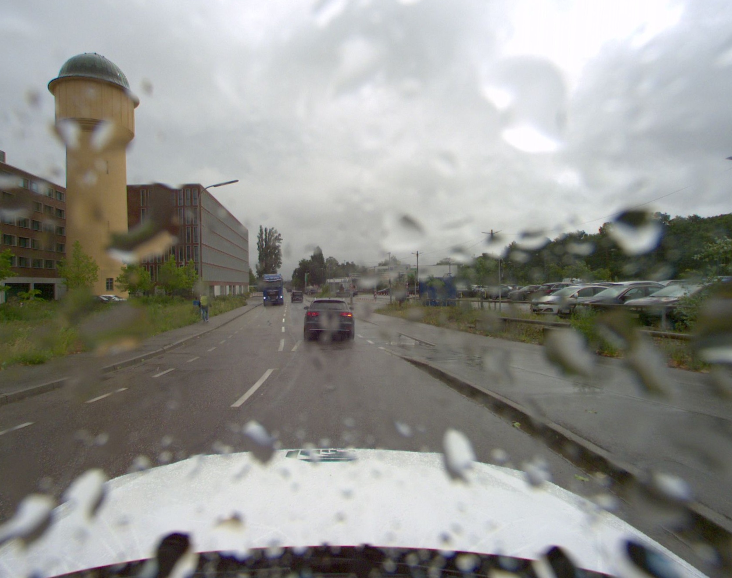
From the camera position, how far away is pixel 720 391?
241 inches

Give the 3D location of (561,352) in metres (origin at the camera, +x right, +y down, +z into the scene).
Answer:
(4.28, 1.41, 10.16)

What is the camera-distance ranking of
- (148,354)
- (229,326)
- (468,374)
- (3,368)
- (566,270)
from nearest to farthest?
(468,374)
(3,368)
(148,354)
(229,326)
(566,270)

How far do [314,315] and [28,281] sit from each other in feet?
225

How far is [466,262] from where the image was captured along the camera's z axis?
23.2 meters

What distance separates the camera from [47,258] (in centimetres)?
6473

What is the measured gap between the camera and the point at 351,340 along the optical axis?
45.4 ft

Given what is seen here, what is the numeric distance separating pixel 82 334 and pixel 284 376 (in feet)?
25.7

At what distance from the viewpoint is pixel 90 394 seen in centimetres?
616

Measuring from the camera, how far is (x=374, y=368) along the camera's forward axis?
8578 mm

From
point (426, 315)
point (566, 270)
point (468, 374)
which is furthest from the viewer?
point (566, 270)

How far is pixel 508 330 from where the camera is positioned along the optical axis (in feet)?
49.6

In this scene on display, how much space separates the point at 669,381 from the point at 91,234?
6819 centimetres

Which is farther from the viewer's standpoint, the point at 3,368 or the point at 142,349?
the point at 142,349

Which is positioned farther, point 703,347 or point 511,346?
point 511,346

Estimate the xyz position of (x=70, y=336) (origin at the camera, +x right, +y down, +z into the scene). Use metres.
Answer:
(-8.22, 1.29, 10.85)

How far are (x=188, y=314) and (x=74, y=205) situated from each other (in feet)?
160

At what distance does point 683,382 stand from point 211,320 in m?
22.8

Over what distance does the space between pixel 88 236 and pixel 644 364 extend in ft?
222

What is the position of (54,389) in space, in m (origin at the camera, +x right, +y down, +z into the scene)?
(-5.39, 1.72, 6.72)

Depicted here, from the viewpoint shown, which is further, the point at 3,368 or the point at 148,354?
the point at 148,354

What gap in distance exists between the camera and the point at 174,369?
28.0 feet

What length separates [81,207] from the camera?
5723 centimetres
